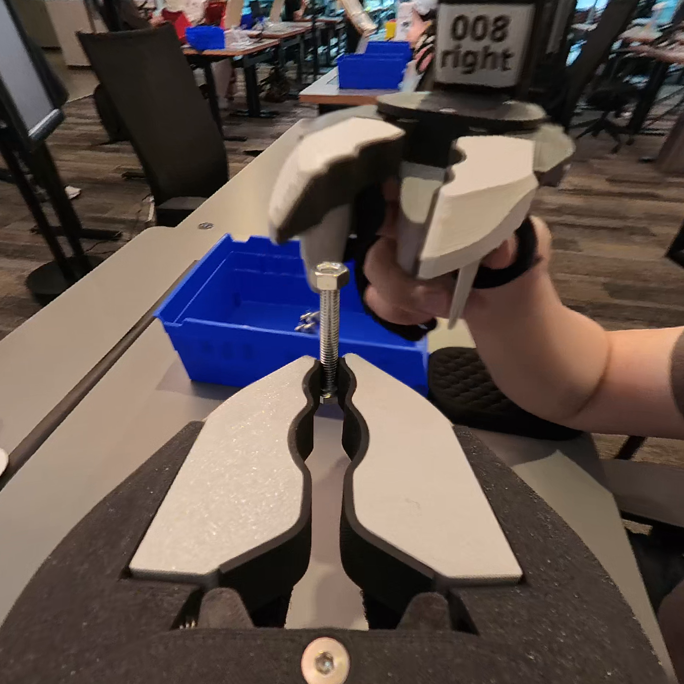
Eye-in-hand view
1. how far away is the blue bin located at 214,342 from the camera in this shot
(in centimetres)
42.4
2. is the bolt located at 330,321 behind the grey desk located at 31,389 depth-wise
no
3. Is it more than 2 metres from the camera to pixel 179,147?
no
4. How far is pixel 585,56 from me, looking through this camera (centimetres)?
190.4
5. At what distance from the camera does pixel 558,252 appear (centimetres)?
241.8
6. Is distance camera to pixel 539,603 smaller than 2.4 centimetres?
no
